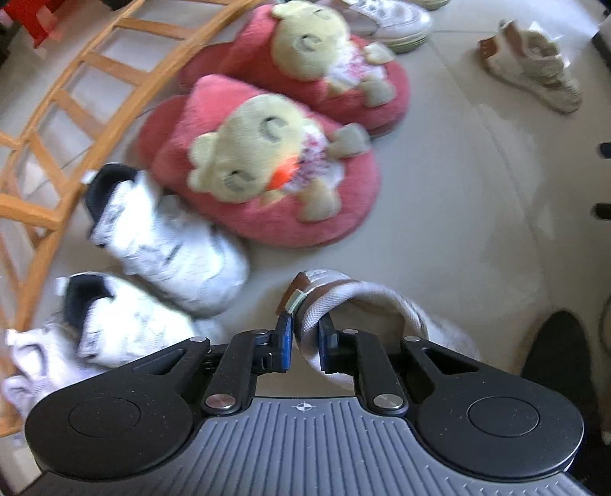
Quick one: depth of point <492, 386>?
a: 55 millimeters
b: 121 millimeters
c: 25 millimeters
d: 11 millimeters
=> a: 55 millimeters
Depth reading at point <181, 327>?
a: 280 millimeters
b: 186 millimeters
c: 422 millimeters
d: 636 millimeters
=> b: 186 millimeters
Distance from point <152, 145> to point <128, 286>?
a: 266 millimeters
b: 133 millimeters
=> b: 133 millimeters
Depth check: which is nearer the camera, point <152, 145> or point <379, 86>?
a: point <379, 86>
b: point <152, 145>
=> a: point <379, 86>
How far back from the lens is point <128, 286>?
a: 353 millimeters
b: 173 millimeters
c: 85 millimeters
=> b: 173 millimeters
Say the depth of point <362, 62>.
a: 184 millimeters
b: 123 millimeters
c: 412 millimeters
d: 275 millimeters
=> a: 184 millimeters
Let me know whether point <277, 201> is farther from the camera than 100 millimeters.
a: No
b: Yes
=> b: Yes
